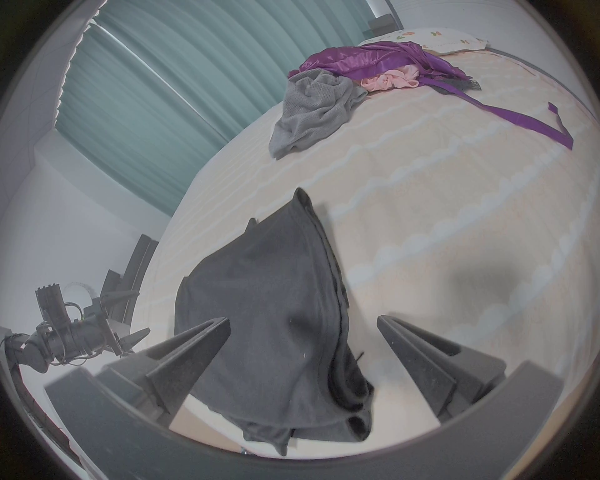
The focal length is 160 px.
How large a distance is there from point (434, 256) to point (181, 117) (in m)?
1.92

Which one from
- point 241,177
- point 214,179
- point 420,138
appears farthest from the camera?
point 214,179

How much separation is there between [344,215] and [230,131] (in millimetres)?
1642

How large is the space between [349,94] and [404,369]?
0.41m

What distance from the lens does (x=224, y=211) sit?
1.181ft

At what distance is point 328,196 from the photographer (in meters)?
0.19

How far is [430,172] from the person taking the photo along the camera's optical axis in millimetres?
128

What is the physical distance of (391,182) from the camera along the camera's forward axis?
15.0cm

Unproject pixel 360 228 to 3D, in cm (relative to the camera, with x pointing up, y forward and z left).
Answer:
(1.1, 14.7, -5.7)

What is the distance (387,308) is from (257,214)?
0.23 meters

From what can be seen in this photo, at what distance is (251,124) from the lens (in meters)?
0.96

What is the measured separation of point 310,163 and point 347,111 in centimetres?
15.0

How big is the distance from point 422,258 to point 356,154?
6.34 inches

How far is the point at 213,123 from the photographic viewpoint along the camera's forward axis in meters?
1.18

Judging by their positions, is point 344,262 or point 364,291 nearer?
point 364,291

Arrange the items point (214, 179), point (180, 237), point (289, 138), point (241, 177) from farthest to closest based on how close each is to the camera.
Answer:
point (214, 179) → point (180, 237) → point (241, 177) → point (289, 138)

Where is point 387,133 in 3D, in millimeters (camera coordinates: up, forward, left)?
(150, 186, -124)

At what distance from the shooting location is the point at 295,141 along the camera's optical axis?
0.27 metres

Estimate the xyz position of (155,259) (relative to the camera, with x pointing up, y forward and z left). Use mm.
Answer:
(-101, 677, 761)

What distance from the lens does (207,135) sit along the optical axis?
126.6 centimetres

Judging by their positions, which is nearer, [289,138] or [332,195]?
[332,195]

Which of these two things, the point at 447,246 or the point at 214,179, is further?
the point at 214,179

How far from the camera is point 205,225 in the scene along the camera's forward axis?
399 mm
